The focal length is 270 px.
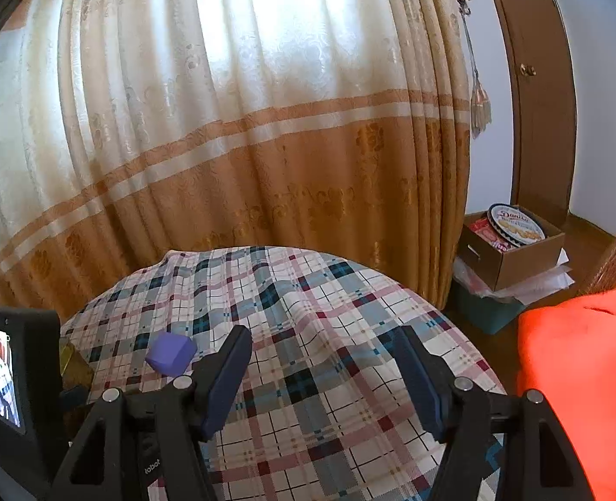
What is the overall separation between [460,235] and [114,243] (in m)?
1.002

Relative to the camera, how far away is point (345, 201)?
65.4 centimetres

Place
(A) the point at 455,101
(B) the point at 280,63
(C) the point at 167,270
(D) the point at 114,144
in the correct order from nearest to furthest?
(C) the point at 167,270 < (D) the point at 114,144 < (B) the point at 280,63 < (A) the point at 455,101

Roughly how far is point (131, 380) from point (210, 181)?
37.9 cm

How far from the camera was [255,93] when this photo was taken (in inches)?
17.32

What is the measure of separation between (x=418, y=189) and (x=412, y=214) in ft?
0.222

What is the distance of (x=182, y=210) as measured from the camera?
49.1 cm

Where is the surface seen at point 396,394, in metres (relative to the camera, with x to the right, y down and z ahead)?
(0.056, 0.091, 0.144)

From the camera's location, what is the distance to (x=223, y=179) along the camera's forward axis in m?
0.468

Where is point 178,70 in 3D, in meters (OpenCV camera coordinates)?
(-0.245, -0.337, 0.365)

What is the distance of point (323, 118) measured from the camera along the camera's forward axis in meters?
0.538

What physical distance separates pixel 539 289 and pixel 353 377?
85.2 cm

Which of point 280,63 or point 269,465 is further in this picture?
point 280,63

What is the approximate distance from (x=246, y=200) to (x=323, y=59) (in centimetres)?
35.8

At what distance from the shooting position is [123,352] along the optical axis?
0.229 metres

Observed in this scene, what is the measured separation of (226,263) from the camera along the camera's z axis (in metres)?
0.333

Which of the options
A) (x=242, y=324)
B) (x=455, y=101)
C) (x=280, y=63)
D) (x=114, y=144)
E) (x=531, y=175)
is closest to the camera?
(x=242, y=324)

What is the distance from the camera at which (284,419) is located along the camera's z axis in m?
0.152

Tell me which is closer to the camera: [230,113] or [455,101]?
[230,113]

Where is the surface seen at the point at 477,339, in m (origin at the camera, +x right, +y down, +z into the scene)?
(0.606, 0.317, 0.772)

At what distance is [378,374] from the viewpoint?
6.28 inches

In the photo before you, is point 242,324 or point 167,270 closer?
point 242,324

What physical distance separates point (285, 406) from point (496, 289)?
30.10 inches
